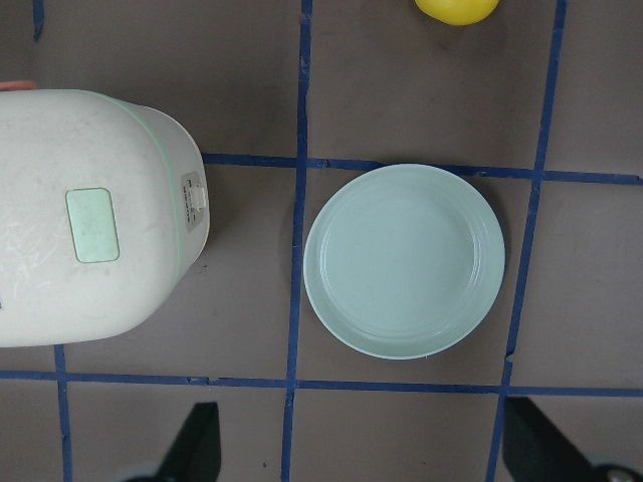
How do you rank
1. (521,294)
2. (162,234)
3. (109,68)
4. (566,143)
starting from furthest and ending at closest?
(521,294) → (566,143) → (109,68) → (162,234)

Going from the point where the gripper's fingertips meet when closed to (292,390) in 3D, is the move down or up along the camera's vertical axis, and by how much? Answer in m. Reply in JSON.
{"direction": "down", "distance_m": 0.108}

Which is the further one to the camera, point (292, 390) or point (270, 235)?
point (292, 390)

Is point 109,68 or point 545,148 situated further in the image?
point 545,148

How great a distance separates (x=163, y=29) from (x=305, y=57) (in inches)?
5.28

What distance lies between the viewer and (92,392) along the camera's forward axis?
0.506 metres

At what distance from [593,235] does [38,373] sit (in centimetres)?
60.9

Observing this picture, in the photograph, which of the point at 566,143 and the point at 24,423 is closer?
the point at 566,143

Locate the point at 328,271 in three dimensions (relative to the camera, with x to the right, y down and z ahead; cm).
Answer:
(0.0, 3.4, 47.2)

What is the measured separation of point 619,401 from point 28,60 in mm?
716

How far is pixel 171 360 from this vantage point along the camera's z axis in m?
0.501

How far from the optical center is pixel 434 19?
436 mm

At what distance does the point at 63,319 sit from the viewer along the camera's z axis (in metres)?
0.295

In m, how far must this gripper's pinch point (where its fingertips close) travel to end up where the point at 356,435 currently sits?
0.405

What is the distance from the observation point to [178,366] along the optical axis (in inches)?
19.79

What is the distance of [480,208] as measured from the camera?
0.459 meters

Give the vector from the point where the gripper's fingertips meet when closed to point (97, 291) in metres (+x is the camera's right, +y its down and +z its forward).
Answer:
(-0.154, -0.026, 0.130)

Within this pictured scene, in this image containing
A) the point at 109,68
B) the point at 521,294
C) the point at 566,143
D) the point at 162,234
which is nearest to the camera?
the point at 162,234

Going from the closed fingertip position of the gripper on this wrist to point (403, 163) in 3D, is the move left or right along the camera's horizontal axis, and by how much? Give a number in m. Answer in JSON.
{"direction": "right", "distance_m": 0.065}

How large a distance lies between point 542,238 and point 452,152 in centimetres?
13.4

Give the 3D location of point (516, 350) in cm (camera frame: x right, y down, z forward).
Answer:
(20.9, 12.5, 51.3)

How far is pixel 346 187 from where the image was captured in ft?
1.461

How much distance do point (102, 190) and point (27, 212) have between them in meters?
0.047

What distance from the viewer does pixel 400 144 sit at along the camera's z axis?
460 millimetres

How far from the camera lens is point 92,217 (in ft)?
0.915

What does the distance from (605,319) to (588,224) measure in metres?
0.112

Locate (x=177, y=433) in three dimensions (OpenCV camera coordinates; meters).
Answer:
(-0.169, 0.220, 0.521)
